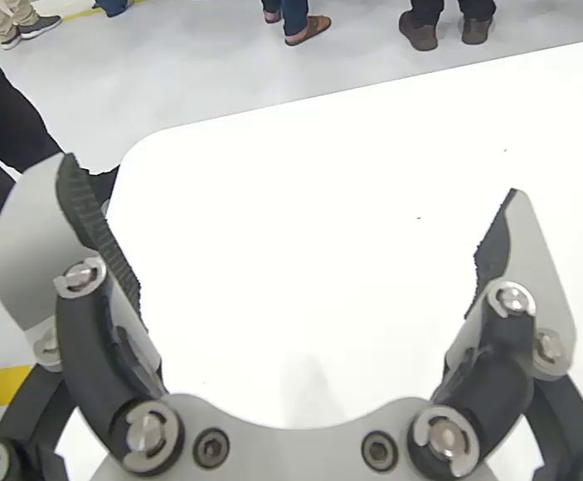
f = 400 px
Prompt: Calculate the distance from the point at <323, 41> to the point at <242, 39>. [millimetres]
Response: Approximately 428 mm.

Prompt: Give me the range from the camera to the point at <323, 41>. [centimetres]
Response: Roughly 172.2 cm.

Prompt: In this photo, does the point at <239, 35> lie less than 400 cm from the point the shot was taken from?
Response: Yes.

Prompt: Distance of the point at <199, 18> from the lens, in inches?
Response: Close to 81.8 in.

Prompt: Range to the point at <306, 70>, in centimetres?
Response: Somewhere near 162.3 cm.

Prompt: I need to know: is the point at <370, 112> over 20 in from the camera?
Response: No.

